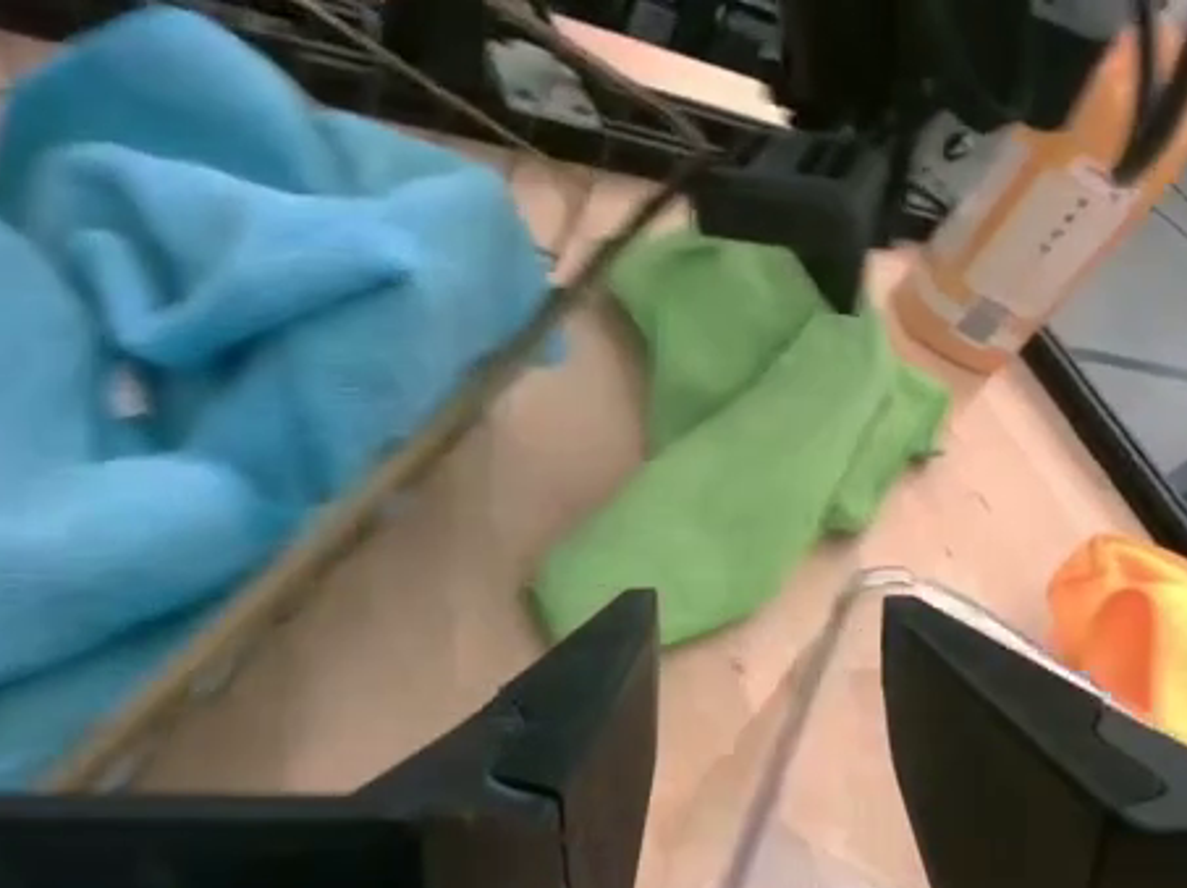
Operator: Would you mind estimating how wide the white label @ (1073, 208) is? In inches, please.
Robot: The physical width of the white label @ (1073, 208) comes out to 2in.
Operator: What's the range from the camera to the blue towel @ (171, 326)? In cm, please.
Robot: Relative to the camera, the blue towel @ (171, 326) sits at a depth of 20cm.
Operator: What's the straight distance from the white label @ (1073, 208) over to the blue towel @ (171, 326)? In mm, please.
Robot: A straight line from the white label @ (1073, 208) to the blue towel @ (171, 326) would be 392mm long.
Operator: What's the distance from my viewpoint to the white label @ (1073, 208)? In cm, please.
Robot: The range from the camera to the white label @ (1073, 208) is 42cm.
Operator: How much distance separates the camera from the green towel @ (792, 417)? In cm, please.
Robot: The distance between the lens and the green towel @ (792, 417) is 33cm.
